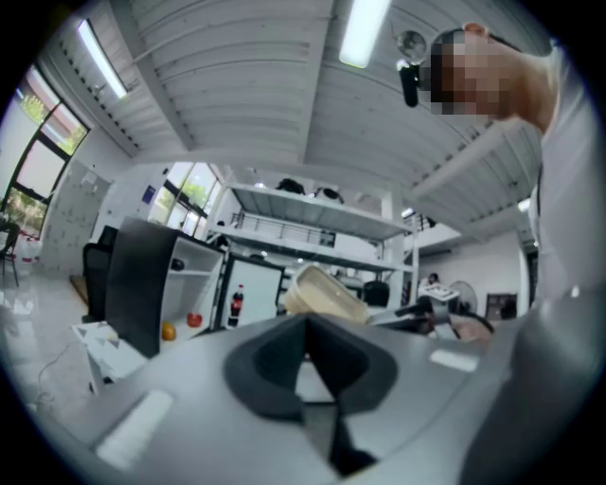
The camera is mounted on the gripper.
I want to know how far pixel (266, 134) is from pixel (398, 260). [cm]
242.7 cm

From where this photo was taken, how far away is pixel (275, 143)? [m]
1.802 m

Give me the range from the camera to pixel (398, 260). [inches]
64.6 in

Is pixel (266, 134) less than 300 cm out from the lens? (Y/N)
Y

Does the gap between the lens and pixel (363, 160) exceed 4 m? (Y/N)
N

